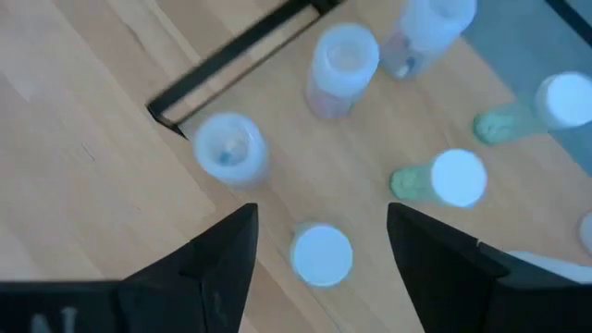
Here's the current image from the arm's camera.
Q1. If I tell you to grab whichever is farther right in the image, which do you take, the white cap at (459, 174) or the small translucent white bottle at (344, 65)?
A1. the white cap

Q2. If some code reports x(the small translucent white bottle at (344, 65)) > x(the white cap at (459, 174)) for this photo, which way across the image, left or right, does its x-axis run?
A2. left

